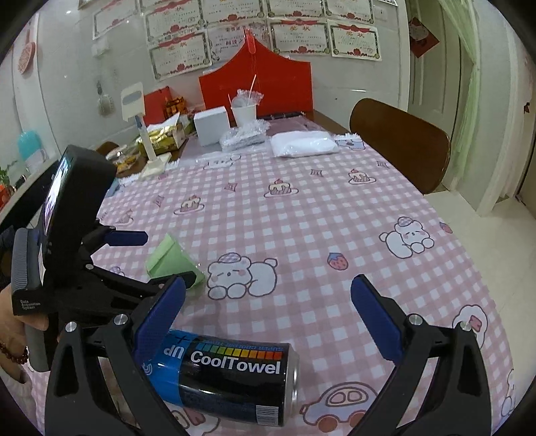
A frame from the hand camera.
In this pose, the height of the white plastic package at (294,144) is 0.027 metres.
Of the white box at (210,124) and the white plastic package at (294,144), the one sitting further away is the white box.
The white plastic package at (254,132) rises 0.049 metres from the tabletop.
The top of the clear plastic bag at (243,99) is 0.120 metres above the tabletop.
